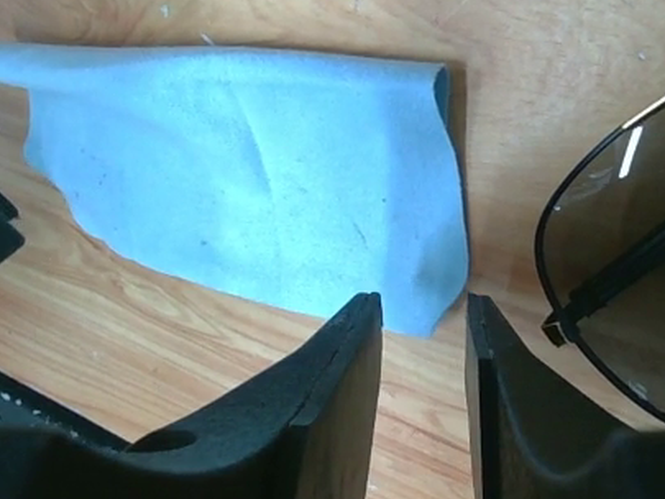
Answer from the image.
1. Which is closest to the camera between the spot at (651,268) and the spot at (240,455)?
spot at (240,455)
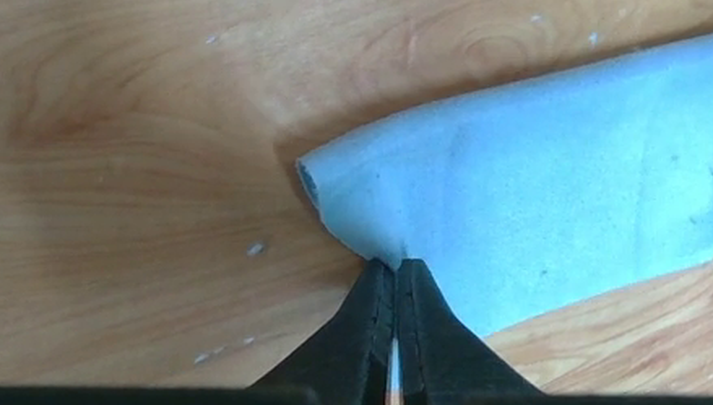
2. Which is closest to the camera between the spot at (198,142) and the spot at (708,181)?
spot at (198,142)
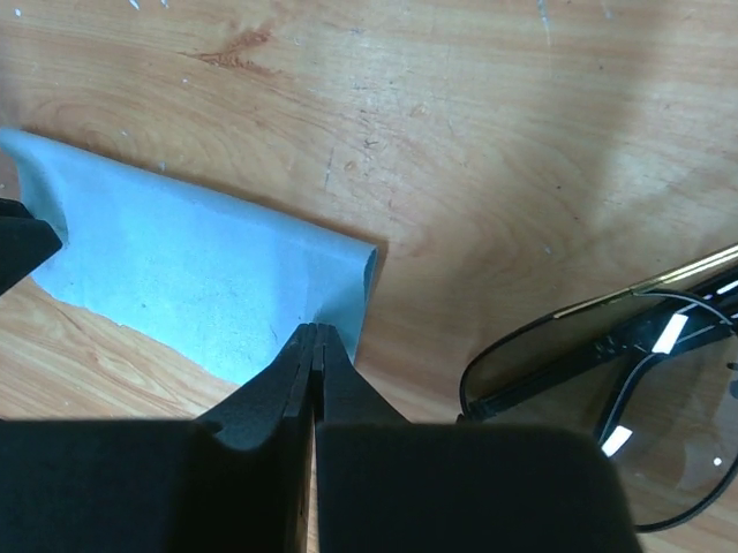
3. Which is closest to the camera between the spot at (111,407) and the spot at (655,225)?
spot at (655,225)
